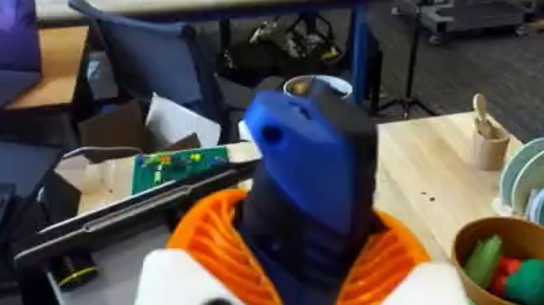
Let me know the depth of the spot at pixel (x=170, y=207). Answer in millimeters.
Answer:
The camera is 268 mm from the spot at pixel (x=170, y=207).
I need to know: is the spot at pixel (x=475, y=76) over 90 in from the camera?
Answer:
yep
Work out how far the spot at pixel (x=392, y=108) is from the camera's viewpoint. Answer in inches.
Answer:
Its depth is about 105.2 in.
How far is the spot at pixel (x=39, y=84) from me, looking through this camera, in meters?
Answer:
1.393 m.
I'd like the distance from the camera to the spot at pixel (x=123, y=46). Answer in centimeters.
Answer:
Depth: 154.2 cm.
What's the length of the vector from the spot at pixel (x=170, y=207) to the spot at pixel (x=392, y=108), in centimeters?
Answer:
Somewhere around 252.0 cm.
